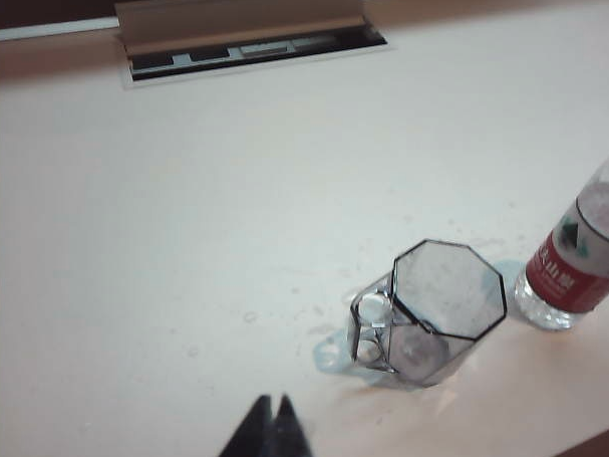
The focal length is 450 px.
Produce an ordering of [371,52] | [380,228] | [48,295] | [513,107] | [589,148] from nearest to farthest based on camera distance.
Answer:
[48,295]
[380,228]
[589,148]
[513,107]
[371,52]

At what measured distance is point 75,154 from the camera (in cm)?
52.7

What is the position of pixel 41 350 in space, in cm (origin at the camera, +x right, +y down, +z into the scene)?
(-21.6, 10.0, 38.3)

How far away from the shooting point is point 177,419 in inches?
13.93

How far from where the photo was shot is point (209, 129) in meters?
0.567

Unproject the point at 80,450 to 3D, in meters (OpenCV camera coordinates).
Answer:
(-0.163, 0.162, 0.337)

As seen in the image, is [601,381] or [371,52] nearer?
[601,381]

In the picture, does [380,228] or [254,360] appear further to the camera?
[380,228]

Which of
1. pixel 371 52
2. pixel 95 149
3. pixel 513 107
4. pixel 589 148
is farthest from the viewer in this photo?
pixel 371 52

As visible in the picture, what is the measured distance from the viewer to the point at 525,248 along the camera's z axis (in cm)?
47.2

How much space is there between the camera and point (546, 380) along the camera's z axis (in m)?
0.384

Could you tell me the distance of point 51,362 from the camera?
0.377m

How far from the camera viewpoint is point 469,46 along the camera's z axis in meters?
0.721

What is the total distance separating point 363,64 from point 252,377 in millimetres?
487

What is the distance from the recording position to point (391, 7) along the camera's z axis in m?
0.787

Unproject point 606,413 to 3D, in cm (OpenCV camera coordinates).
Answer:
(24.9, 15.3, 36.8)

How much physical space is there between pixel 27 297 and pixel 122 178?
0.517 ft

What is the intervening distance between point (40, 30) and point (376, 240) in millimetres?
587

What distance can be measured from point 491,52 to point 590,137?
8.43 inches

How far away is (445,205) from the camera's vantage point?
0.505m

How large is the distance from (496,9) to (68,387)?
85.9 centimetres

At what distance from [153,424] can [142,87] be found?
43.3cm
